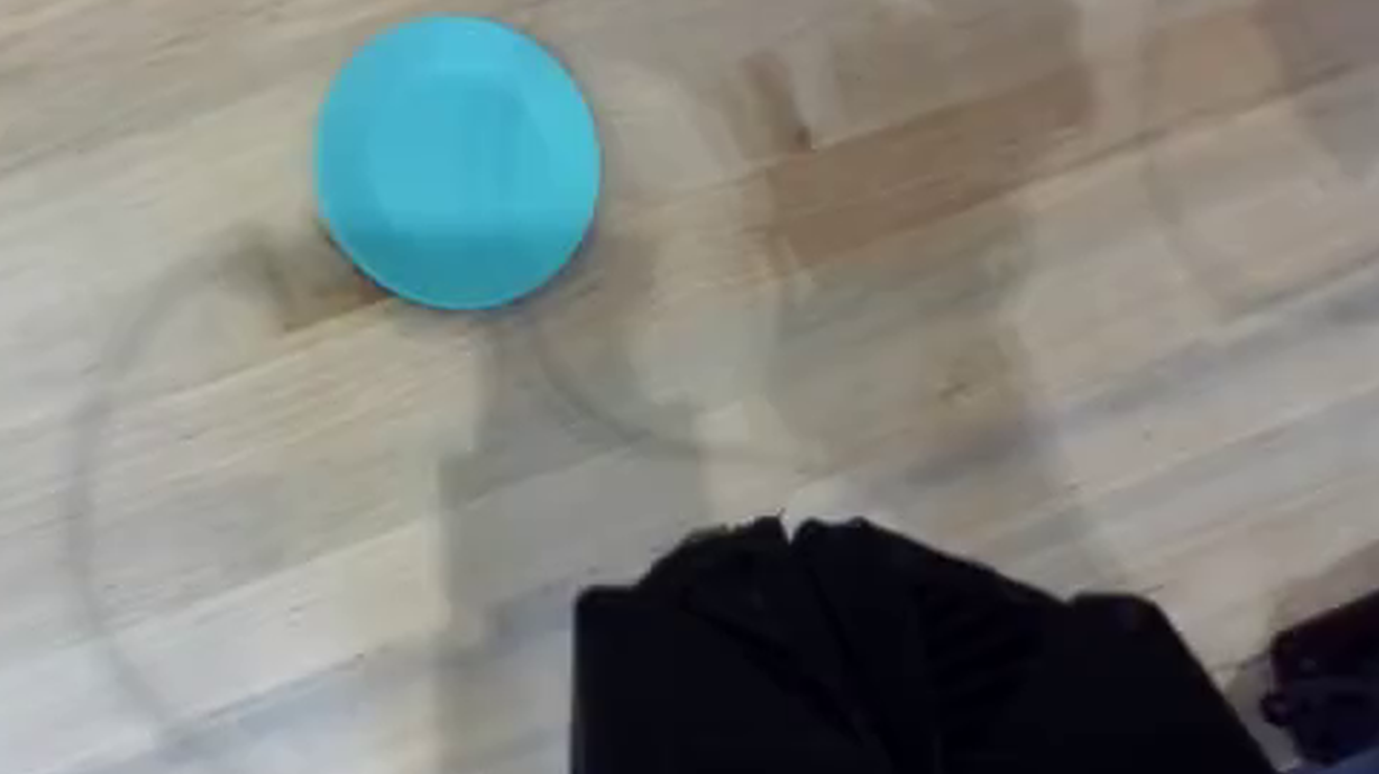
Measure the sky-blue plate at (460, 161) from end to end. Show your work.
Actual size ≈ 11.4 cm
Opposite edges: (458, 18), (458, 308)
Apparent size = 308 − 18 = 290 px
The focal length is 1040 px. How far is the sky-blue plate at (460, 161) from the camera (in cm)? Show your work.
Depth = focal length × actual size / apparent size = 1040 × 11.4 / 290 = 40.9 cm
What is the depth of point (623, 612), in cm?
16.2
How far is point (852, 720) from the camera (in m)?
0.141
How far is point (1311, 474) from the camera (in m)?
0.501
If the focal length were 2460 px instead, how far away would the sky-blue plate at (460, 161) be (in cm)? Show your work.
Depth = focal length × actual size / apparent size = 2460 × 11.4 / 290 = 96.7 cm
